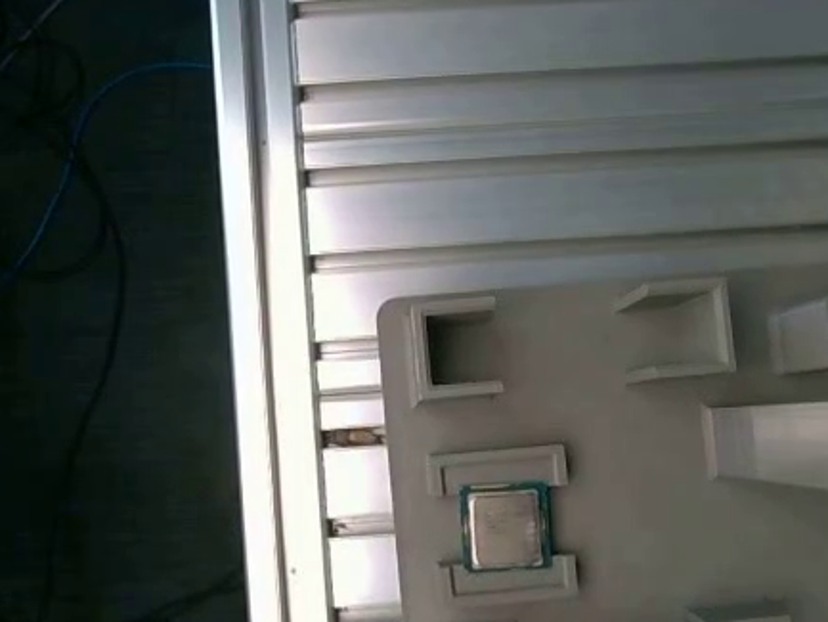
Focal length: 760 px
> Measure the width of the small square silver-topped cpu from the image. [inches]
1.4
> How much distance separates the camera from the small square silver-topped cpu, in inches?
12.7
